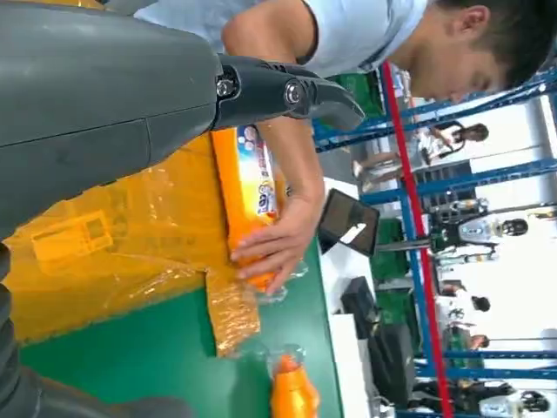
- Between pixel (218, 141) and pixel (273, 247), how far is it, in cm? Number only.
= 16.1
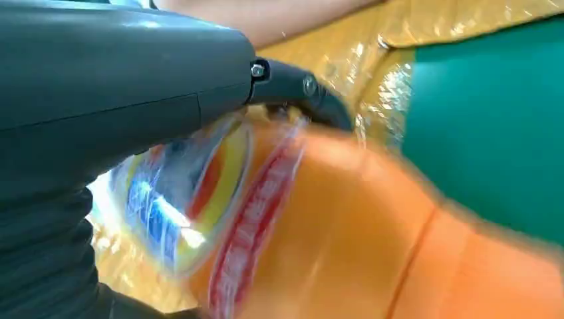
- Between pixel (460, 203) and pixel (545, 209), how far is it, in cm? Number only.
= 3.2
